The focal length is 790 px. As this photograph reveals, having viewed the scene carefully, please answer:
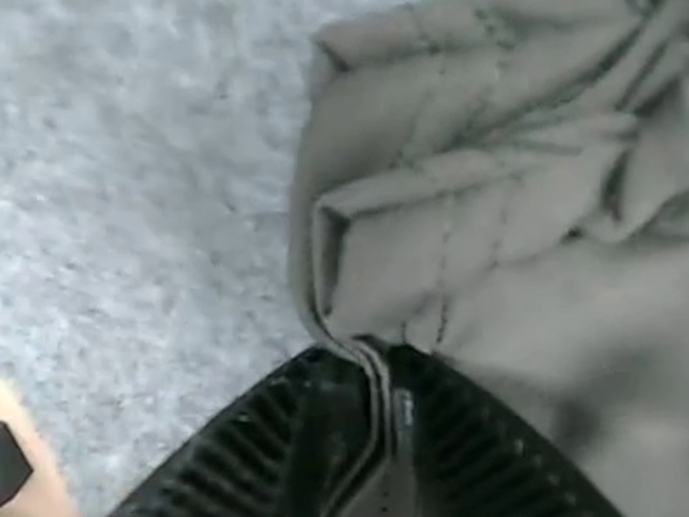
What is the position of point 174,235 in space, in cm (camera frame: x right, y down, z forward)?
(-2.4, -0.3, 11.5)

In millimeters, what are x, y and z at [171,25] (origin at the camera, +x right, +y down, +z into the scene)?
(-21, -28, 98)

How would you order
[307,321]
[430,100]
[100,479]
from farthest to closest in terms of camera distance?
1. [100,479]
2. [307,321]
3. [430,100]

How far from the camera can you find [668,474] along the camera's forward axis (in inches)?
4.29

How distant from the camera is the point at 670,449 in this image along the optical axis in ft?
0.352

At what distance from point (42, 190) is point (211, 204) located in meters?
0.025

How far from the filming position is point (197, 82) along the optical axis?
101mm

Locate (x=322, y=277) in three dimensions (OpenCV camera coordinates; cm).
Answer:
(-0.3, 0.3, 10.8)

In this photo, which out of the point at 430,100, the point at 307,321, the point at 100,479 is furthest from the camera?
the point at 100,479

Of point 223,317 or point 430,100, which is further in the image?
point 223,317

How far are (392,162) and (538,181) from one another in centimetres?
1.8

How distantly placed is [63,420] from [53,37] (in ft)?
0.227

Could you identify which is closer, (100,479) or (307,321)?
(307,321)

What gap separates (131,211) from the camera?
0.376 ft

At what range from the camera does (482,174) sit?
0.096 metres

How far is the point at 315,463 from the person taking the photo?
10.9 cm

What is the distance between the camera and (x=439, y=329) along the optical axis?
0.108 metres

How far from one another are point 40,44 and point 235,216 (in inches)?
1.27

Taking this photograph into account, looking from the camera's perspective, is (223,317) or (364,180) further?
(223,317)

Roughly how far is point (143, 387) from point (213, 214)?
0.125ft

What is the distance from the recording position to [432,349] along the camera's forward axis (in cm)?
11.1

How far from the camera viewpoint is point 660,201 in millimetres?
92

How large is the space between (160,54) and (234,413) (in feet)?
0.160
